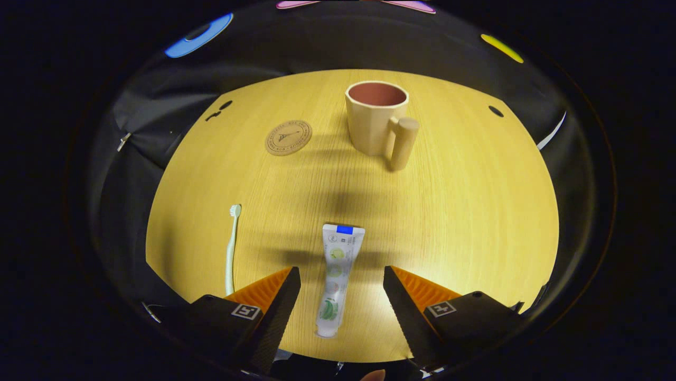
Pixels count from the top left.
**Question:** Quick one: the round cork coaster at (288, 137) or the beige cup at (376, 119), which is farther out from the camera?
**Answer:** The round cork coaster

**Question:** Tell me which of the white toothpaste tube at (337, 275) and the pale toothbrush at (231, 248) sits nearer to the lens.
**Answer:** The white toothpaste tube

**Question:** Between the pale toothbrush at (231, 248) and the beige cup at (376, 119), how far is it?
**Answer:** 10.9 inches

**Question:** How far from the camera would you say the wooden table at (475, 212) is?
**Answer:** 7.3 inches

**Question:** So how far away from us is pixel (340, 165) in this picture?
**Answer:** 9.6 inches

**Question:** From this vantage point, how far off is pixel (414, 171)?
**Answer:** 8.8 inches

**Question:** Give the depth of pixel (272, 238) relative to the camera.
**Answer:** 8.3 inches

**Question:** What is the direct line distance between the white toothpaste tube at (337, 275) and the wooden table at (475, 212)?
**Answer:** 8.4 inches

